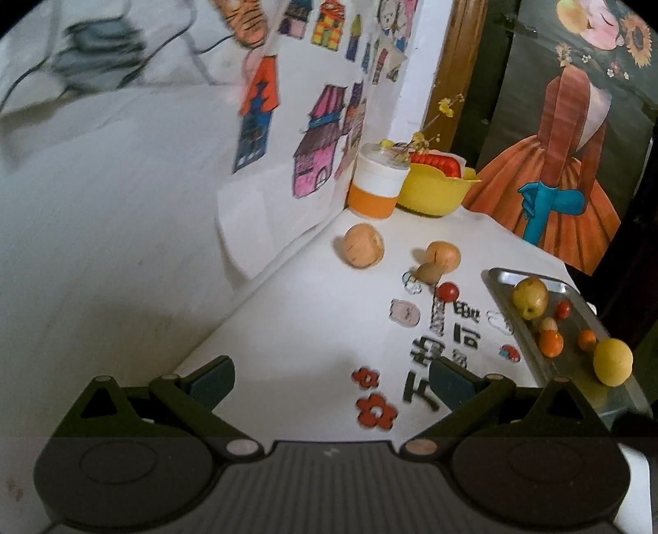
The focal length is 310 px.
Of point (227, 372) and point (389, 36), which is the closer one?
point (227, 372)

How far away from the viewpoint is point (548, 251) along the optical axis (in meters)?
0.845

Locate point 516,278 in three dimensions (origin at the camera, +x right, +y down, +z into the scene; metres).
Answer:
(0.283, -0.009, 0.404)

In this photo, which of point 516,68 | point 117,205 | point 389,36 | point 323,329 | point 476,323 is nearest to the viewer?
point 117,205

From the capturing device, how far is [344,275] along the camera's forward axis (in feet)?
1.088

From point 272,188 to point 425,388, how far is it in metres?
0.200

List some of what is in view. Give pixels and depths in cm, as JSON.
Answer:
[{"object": "small brown fruit", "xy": [428, 272], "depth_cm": 34.4}, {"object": "metal tray", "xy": [575, 369], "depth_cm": 27.3}, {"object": "red cherry tomato", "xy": [448, 292], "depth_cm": 32.4}, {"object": "yellow bowl", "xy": [435, 193], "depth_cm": 49.1}, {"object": "yellow-green apple", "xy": [529, 298], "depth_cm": 31.6}, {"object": "white-and-orange cup", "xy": [376, 187], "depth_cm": 43.9}]

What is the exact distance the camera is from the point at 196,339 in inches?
8.19

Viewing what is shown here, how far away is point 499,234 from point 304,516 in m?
0.672

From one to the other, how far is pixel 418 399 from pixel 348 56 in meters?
0.303

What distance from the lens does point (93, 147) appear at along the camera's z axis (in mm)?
81

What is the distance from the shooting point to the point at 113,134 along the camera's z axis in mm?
88

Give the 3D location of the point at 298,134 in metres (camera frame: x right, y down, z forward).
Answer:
(-0.027, -0.122, 0.227)

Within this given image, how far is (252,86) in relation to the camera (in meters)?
0.153

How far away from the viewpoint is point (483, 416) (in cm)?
7.0

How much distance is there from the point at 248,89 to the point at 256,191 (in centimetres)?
7.7

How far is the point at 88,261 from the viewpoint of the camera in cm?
10.0

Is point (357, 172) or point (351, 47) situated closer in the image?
point (351, 47)
